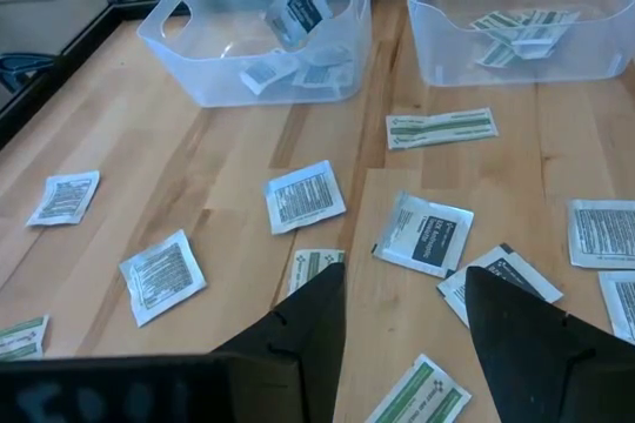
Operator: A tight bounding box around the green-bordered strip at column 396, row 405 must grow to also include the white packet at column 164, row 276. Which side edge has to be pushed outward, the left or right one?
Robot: Left
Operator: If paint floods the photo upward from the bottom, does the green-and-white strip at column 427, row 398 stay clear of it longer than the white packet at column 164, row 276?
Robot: No
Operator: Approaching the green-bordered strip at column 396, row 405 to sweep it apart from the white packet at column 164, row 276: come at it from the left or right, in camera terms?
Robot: Left
